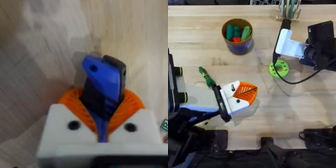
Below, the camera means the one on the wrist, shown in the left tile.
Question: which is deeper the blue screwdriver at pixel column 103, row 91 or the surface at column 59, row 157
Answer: blue screwdriver at pixel column 103, row 91

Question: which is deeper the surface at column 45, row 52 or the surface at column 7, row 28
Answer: surface at column 45, row 52

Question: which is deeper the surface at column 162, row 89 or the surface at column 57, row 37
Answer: surface at column 162, row 89

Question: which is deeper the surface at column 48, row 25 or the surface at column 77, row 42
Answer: surface at column 77, row 42

